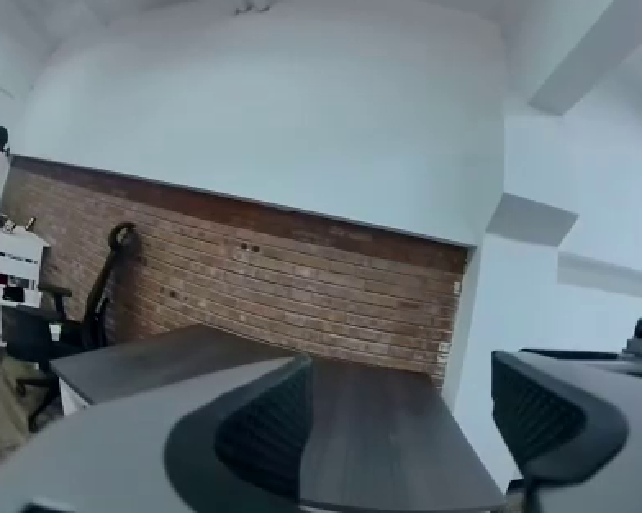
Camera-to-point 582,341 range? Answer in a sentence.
It's about 87.2 cm away.
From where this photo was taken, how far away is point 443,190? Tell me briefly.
Approximately 100.4 cm.
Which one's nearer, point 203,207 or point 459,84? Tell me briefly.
Point 459,84, I think.
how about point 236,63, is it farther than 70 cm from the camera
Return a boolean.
true
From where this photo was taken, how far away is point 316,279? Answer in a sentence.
The depth is 124.0 cm.
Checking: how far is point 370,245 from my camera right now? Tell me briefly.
119.4 cm, roughly.
